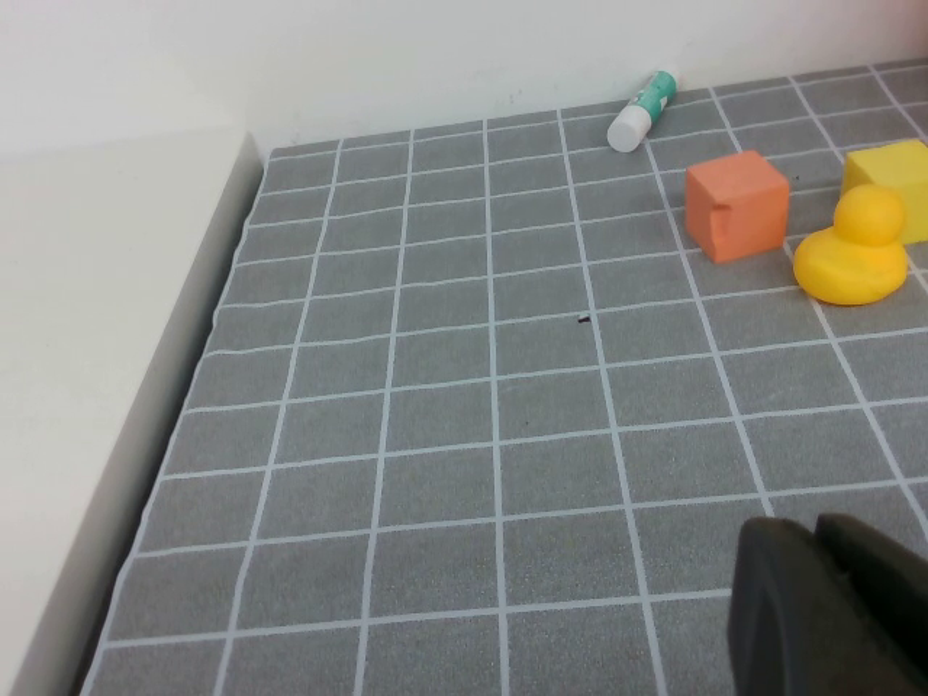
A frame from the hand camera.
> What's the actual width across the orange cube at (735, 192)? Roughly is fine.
5 centimetres
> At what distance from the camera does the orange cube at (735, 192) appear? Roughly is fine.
44 centimetres
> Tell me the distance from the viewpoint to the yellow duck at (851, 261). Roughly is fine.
41 centimetres
